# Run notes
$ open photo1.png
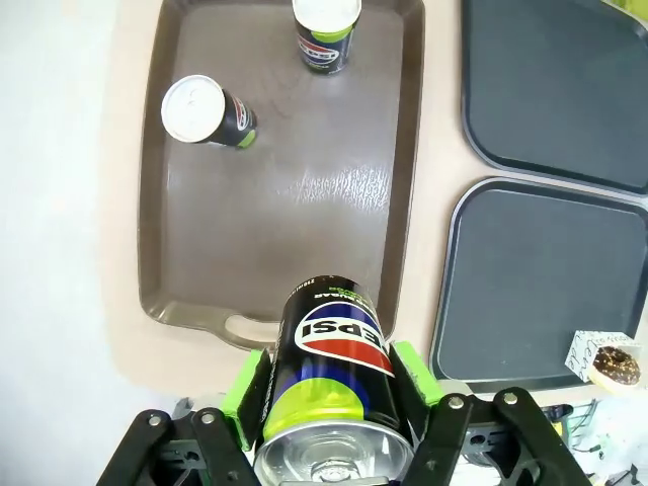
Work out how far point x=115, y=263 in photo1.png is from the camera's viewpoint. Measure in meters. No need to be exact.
Close to 0.40 metres.

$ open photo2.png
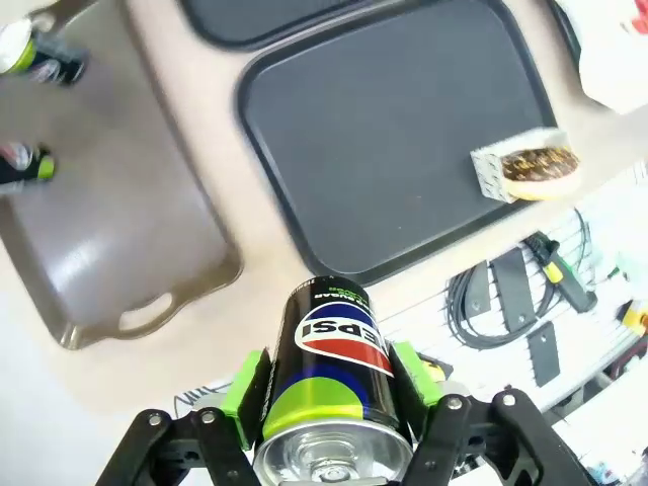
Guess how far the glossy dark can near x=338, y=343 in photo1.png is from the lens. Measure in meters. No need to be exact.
Approximately 0.14 metres.

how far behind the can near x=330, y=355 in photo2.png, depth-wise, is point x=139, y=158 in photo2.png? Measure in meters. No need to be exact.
Something like 0.22 metres.

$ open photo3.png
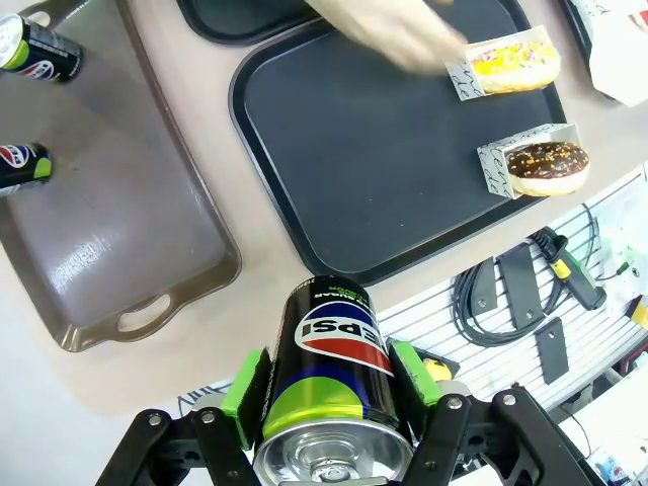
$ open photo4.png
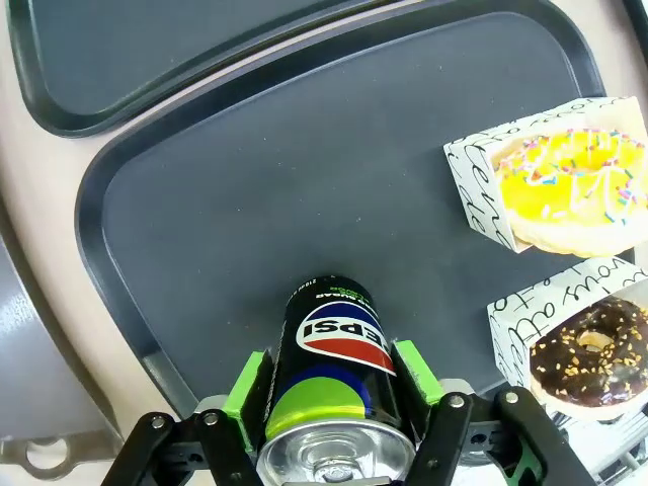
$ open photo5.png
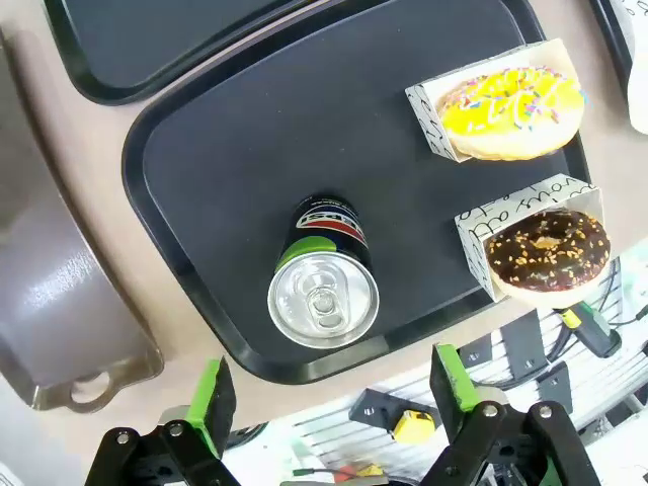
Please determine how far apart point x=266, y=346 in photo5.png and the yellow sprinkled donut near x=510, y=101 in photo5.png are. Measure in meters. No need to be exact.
I'd say 0.27 metres.

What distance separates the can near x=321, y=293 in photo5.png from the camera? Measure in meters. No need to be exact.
0.17 metres, roughly.

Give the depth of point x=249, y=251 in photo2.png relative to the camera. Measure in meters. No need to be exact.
Around 0.38 metres.

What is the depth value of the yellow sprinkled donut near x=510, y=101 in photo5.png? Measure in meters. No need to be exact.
Roughly 0.17 metres from the viewpoint.

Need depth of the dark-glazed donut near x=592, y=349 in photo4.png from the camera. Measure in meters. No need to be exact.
Close to 0.16 metres.

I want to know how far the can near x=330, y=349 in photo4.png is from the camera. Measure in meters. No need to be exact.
Maybe 0.13 metres.

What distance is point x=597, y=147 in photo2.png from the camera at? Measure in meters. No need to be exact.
I'd estimate 0.38 metres.

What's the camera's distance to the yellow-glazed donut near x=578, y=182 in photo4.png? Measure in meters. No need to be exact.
About 0.12 metres from the camera.

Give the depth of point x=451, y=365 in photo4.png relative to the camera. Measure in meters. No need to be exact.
Maybe 0.23 metres.

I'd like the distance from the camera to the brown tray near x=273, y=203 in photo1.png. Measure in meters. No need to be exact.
Somewhere near 0.38 metres.

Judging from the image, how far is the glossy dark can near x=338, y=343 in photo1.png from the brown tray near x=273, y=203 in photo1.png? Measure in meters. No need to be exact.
It comes to 0.26 metres.

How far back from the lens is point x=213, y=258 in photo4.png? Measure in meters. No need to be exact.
Close to 0.20 metres.

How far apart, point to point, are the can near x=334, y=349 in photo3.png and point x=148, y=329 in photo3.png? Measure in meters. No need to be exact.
Looks like 0.31 metres.

